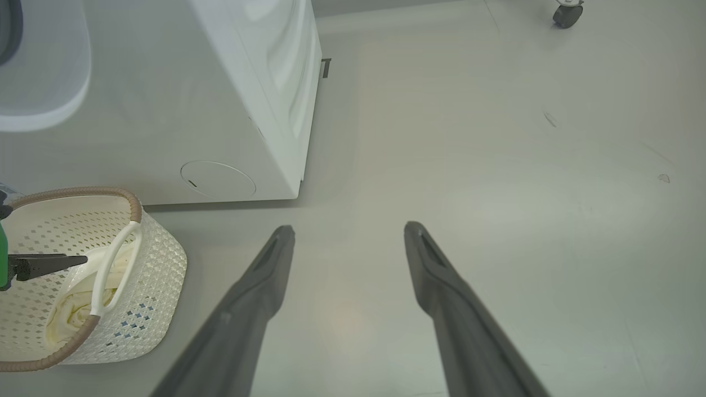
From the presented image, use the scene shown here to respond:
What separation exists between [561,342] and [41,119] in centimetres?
71.9

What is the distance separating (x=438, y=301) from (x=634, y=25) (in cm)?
97.2

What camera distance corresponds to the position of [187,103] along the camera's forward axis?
0.979 ft

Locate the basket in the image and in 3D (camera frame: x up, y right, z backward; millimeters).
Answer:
(154, 264), at (-90, -269, -371)

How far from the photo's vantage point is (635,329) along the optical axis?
33.5 centimetres

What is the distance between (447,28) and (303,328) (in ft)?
2.547

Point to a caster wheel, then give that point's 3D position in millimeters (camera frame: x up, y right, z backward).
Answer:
[564,14], at (438, 503, -642)

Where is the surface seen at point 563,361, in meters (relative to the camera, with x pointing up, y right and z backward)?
(-0.195, 0.250, -0.328)

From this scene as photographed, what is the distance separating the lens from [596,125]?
50.4 cm

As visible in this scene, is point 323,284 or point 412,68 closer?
point 323,284

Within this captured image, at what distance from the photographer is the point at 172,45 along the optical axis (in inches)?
9.41

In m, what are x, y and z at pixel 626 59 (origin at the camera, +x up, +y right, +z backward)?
(0.303, 0.594, -0.582)

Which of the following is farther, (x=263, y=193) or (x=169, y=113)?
(x=263, y=193)

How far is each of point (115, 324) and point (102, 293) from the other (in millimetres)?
49

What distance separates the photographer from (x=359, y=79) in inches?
25.96

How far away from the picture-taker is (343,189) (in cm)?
50.5

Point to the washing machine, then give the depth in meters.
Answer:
(227, 107), 0.302 meters

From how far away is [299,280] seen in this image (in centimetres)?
42.8

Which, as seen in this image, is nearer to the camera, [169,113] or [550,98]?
[169,113]

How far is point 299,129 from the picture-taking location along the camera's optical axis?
493 millimetres
